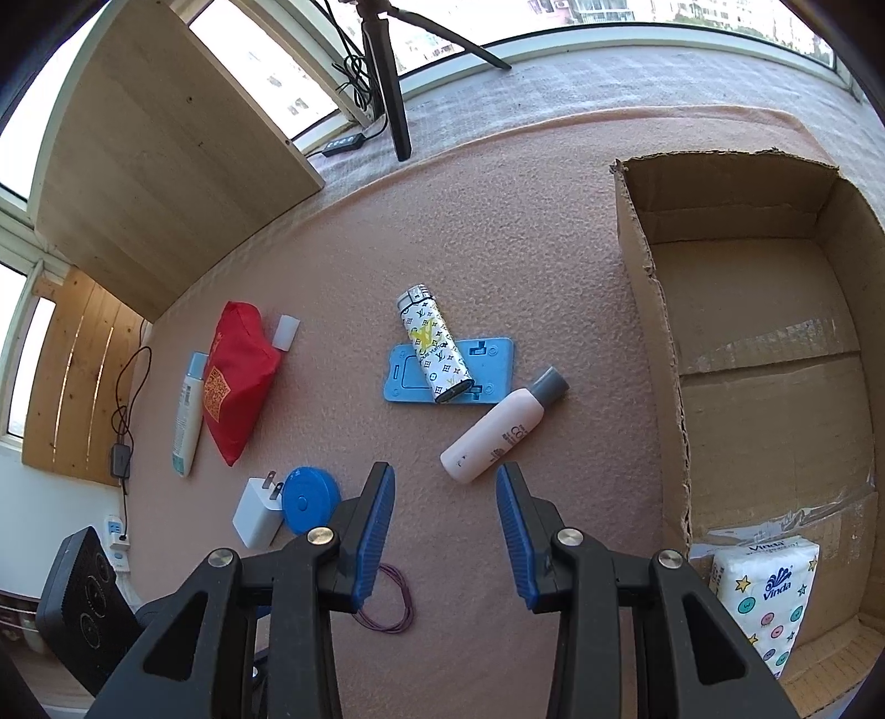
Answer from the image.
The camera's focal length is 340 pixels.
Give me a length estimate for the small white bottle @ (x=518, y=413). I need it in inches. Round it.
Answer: 3 in
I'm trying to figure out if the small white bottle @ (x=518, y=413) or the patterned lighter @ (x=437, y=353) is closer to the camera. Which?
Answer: the small white bottle
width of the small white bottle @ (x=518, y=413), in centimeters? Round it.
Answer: 2 cm
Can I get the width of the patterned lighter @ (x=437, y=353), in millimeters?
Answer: 22 mm
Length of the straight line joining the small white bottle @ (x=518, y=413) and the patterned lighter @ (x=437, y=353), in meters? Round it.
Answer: 0.06 m
